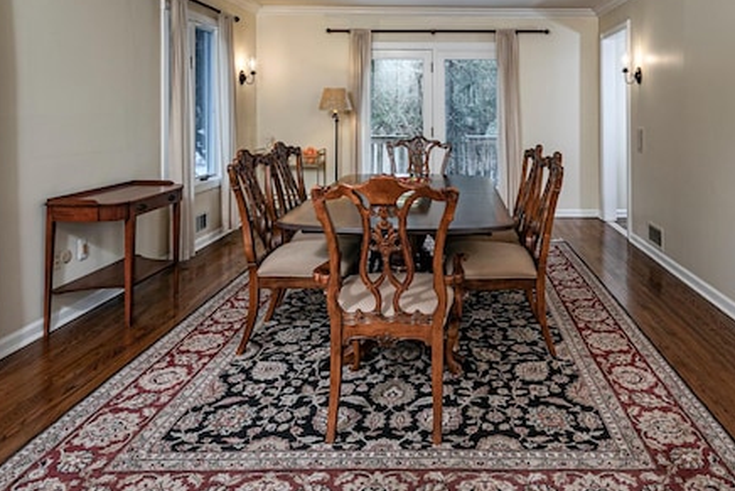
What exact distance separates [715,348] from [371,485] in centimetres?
221

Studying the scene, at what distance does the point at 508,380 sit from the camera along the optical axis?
2993 millimetres

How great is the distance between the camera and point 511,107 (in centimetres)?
758

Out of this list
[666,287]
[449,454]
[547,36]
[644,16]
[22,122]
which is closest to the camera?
[449,454]

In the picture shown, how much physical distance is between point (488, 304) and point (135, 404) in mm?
2283

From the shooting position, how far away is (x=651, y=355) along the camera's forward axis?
10.7 ft

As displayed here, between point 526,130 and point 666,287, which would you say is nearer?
point 666,287

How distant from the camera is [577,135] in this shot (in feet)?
25.3

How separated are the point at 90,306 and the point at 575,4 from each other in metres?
5.89

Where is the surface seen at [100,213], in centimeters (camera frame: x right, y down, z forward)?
(-152, -18, 382)

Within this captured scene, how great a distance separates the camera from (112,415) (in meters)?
2.76

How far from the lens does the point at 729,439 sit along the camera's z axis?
2345 millimetres

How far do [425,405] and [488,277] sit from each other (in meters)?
0.73

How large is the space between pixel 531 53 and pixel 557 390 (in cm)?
571

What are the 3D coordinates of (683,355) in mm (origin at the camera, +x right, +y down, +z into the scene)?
(1642, 569, 3244)

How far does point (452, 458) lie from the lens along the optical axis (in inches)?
91.2

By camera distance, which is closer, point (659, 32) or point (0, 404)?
point (0, 404)

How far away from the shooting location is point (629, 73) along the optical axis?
241 inches

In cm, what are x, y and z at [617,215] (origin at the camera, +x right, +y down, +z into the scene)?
(309, -37, 779)

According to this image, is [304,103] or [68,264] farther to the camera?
[304,103]

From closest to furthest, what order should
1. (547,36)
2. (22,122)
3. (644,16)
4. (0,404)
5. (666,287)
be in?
1. (0,404)
2. (22,122)
3. (666,287)
4. (644,16)
5. (547,36)

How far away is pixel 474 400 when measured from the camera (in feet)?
9.15

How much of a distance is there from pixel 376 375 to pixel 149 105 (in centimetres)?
320
